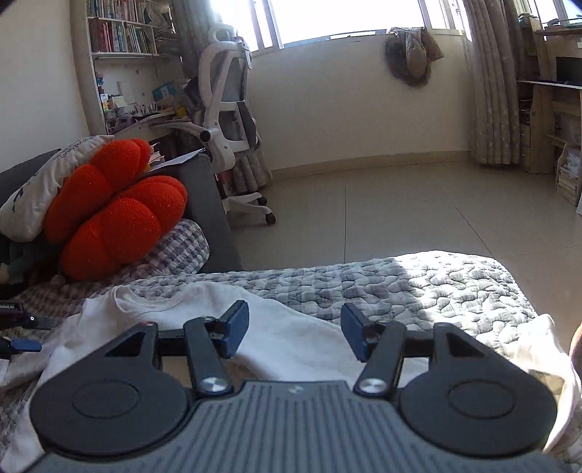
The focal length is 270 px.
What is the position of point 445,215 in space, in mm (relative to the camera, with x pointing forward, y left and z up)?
(1188, -751, 131)

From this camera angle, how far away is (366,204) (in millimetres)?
1468

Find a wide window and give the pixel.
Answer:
[349,18]

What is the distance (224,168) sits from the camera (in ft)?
3.834

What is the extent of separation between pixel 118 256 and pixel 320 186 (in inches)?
61.43

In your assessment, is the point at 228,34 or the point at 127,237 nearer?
the point at 127,237

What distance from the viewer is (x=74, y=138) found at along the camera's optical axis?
3.160 ft

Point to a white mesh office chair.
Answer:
(227, 105)

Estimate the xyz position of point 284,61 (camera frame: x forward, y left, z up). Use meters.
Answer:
(1.746, 0.071, 1.380)

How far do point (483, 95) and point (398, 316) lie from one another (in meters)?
1.985

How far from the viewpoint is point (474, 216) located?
1115 millimetres

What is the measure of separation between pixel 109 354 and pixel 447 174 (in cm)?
200.8

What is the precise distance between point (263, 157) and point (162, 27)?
4.541 feet

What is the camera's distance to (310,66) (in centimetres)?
173.5

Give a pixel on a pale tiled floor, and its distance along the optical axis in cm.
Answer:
(400, 207), 135.6 cm

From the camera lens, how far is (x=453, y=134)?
1753 mm

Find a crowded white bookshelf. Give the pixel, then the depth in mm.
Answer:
(123,40), 1065 mm

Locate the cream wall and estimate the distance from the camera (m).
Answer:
(327,109), 1.882 m

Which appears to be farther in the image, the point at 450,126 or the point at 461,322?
the point at 450,126

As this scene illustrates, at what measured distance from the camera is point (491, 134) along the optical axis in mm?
1449

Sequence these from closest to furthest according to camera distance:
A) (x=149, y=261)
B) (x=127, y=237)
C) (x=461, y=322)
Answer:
(x=461, y=322), (x=127, y=237), (x=149, y=261)

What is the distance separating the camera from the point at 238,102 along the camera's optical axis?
48.23 inches
